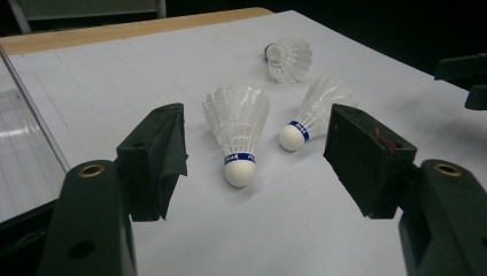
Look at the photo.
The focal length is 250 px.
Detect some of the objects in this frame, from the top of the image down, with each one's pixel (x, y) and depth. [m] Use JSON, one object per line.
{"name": "white shuttlecock", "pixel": [288, 60], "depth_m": 0.347}
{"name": "white shuttlecock", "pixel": [237, 116], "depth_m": 0.207}
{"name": "white shuttlecock", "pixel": [311, 121], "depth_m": 0.239}

